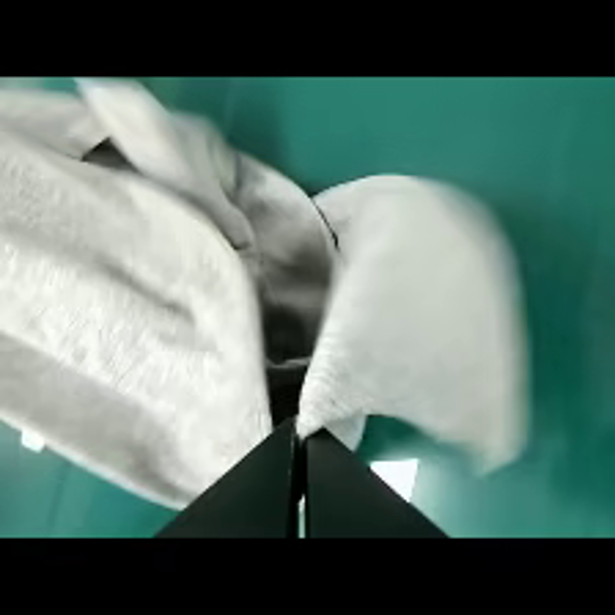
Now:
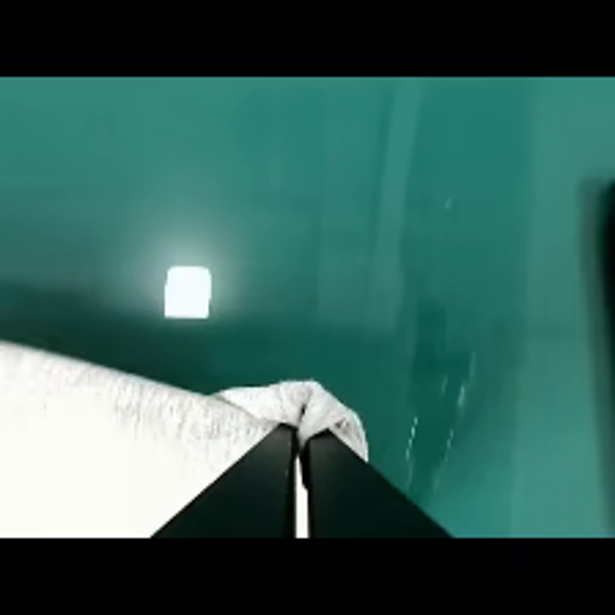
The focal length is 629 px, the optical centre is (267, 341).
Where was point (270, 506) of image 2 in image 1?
on the gripper
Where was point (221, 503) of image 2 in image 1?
on the gripper
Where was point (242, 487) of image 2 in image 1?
on the gripper
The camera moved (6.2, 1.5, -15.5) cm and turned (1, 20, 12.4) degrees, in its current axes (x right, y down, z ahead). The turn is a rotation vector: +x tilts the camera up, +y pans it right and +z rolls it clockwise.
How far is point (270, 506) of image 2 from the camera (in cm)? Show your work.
In image 1: it moves with the camera, so can't triangulate
Estimated depth ≈ 11.6 cm
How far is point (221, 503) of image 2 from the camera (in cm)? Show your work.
In image 1: it moves with the camera, so can't triangulate
Estimated depth ≈ 11.5 cm
